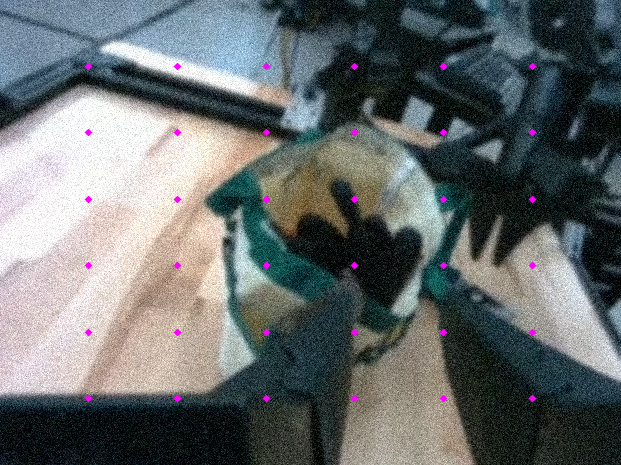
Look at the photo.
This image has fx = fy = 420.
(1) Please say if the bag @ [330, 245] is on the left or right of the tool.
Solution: left
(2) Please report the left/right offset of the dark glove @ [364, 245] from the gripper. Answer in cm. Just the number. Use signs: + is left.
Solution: 0.8
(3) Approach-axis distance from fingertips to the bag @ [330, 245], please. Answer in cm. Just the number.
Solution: 15.9
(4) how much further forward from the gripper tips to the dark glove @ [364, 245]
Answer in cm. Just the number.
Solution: 15.7
